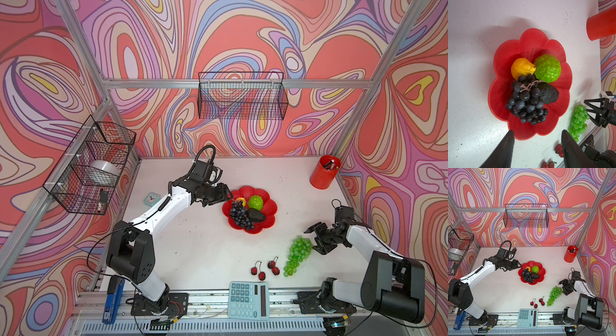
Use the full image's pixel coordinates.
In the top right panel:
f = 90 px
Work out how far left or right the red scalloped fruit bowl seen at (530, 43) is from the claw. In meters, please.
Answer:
Left: 0.015 m.
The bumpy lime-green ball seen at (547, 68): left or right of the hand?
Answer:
Right.
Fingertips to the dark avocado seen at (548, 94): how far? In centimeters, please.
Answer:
15.5 cm.
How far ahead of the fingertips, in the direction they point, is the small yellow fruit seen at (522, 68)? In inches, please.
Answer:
5.3 in.
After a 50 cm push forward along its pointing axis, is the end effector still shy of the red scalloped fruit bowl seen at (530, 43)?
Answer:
No.
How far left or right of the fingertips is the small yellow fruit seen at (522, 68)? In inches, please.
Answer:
Left: 1.2 in.
